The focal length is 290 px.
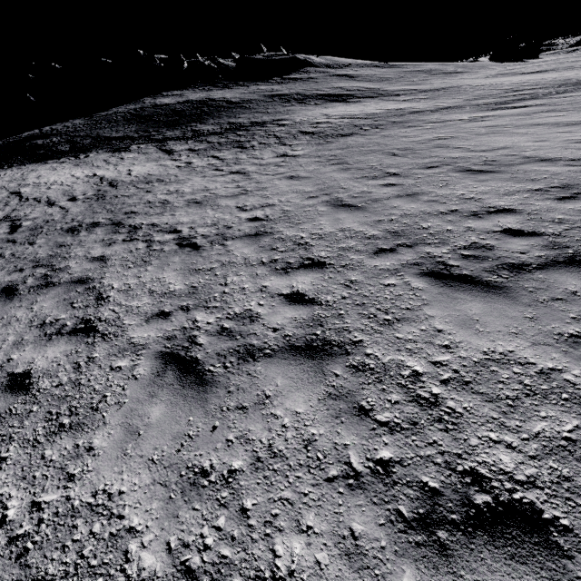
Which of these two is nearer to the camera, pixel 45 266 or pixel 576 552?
pixel 576 552

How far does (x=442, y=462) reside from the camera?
7.83 feet

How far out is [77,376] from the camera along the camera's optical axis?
3967 mm

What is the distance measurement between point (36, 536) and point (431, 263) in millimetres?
5644

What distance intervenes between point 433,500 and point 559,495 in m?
0.87

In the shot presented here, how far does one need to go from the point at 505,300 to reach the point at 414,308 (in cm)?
115

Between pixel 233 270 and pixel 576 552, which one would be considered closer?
pixel 576 552

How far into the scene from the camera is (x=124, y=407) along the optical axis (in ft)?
11.2

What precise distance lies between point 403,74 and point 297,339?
63.8 meters

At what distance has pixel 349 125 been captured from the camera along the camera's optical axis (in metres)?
19.7

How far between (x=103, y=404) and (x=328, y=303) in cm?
317

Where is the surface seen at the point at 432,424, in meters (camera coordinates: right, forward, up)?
(1.30, 2.65, -1.22)

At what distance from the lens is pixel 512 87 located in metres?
25.9

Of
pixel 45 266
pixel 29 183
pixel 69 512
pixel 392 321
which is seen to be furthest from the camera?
pixel 29 183

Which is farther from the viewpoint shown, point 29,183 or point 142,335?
point 29,183

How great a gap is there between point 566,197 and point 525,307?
13.7 feet

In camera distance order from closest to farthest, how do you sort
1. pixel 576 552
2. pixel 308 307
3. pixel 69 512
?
pixel 576 552 < pixel 69 512 < pixel 308 307

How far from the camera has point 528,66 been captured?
1895 inches

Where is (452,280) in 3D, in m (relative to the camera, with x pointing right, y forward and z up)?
(2.43, 4.35, 0.14)

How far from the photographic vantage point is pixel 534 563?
1.84 meters

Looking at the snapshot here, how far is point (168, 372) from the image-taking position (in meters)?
3.74

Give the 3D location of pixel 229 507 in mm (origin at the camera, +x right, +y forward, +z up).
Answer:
(-502, 2379, -1773)

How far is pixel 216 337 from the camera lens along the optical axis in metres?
4.16
